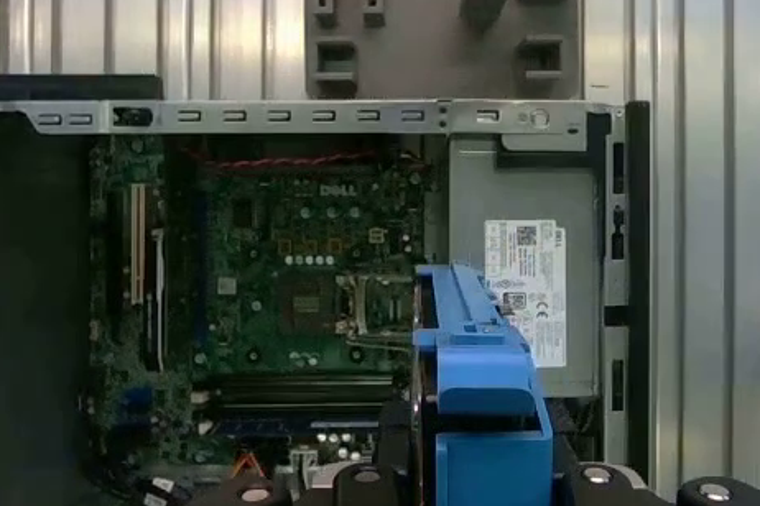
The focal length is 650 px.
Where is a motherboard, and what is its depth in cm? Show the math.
Position in the image: (254, 265)
Opposite edges: (259, 453), (265, 144)
Apparent span = √((265 − 259)² + (453 − 144)²) = 309 px
True span ≈ 22.1 cm
Depth = focal length × true span / apparent span = 650 × 22.1 / 309 = 46.5 cm
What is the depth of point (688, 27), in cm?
50.8
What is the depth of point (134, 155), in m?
0.474
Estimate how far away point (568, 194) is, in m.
0.344
